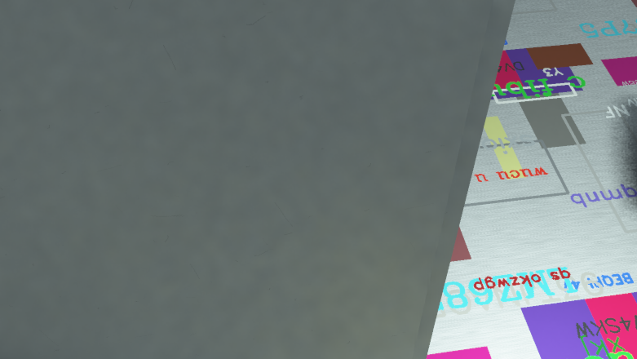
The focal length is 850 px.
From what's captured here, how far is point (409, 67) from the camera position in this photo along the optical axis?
30.6 centimetres

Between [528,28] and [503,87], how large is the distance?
0.302 ft

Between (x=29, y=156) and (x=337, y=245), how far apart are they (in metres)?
0.142

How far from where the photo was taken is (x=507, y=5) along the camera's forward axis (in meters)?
0.286

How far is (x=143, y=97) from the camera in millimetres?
335

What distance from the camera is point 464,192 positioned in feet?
1.167

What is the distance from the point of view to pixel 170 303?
17.36 inches

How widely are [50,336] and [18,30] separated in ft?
0.733

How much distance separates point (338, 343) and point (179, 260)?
0.098m

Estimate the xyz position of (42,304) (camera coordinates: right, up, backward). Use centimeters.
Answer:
(-14.9, -6.8, -45.9)

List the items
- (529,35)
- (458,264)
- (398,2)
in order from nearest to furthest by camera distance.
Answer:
(398,2) < (458,264) < (529,35)

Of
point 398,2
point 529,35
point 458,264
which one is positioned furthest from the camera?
point 529,35

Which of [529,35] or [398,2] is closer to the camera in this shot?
[398,2]

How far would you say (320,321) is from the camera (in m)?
0.435

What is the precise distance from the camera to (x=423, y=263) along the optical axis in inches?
15.30

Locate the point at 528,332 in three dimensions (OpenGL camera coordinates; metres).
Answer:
(0.141, -0.103, -0.573)

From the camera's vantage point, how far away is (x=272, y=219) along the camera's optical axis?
1.246ft

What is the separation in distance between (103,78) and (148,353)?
20.6 centimetres

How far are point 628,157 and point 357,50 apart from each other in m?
0.453

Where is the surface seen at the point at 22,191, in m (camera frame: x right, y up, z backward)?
(-0.136, -0.005, -0.389)

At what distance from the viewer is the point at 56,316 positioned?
1.530 ft
